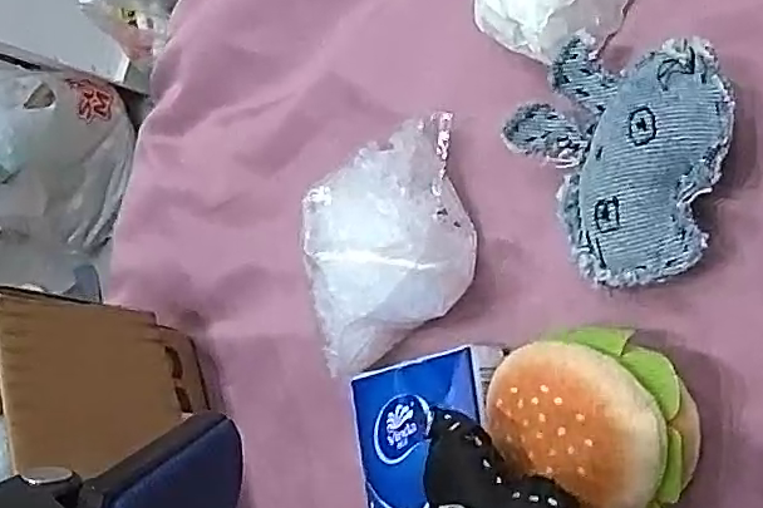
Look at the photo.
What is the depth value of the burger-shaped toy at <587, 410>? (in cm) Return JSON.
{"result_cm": 20.1}
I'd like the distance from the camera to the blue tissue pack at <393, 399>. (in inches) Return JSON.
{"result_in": 10.5}
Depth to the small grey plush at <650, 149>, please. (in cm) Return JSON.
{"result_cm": 21.7}
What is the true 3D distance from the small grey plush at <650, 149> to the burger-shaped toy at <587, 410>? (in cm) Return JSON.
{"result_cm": 6.2}
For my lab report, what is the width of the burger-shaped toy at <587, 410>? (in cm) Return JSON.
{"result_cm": 5.0}
